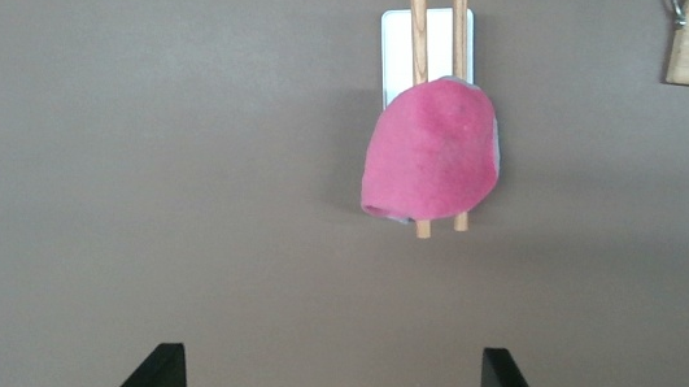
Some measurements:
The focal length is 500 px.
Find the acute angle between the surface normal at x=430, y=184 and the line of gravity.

4°

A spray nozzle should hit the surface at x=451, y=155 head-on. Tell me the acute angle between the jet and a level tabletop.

66°

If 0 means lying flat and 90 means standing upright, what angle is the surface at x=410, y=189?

16°

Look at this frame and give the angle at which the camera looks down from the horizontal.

79°

